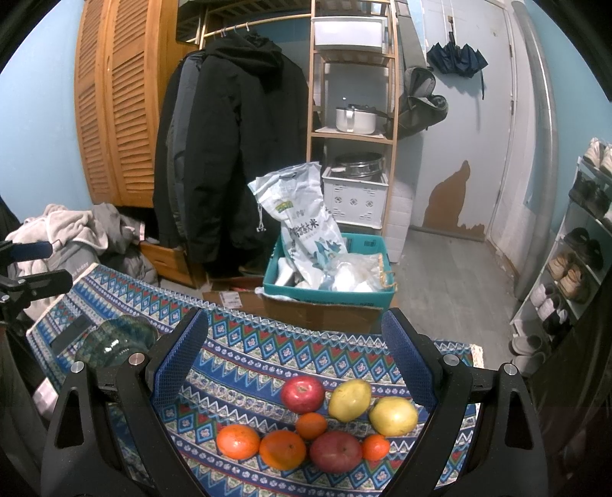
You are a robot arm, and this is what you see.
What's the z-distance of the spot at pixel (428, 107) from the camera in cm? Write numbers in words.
fifty-seven centimetres
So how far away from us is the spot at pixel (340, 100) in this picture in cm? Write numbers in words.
eighty-seven centimetres
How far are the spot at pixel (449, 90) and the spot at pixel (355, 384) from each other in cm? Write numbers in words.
one hundred sixty-three centimetres
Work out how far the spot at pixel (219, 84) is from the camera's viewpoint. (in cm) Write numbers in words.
fifty-four centimetres
